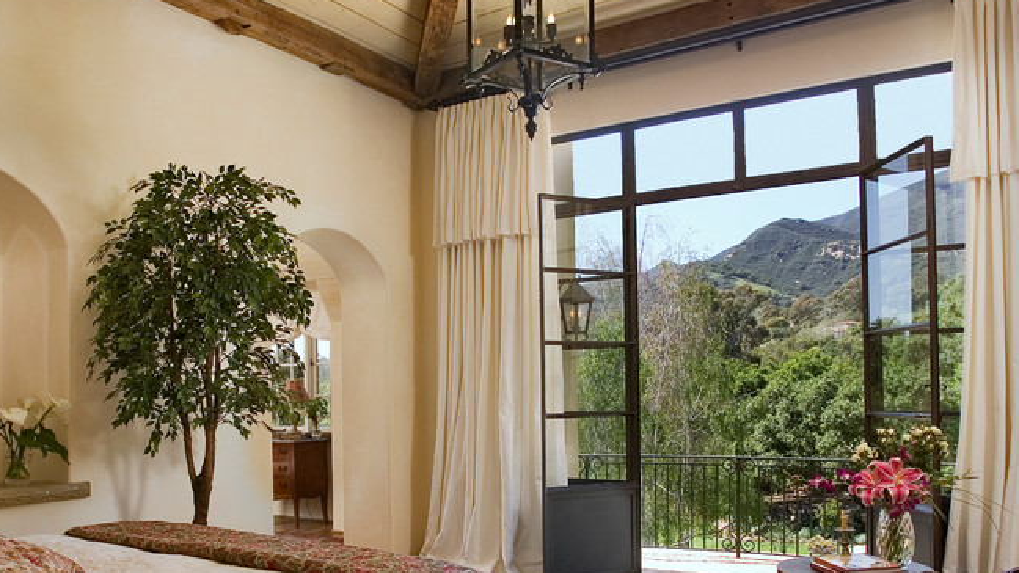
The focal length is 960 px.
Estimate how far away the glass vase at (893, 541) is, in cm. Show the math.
Opposite edges: (903, 511), (903, 566)
Physical size ~ 19.9 cm
Apparent size = 566 - 511 = 55 px
Depth = focal length * physical size / apparent size = 960 * 19.9 / 55 = 347.3 cm
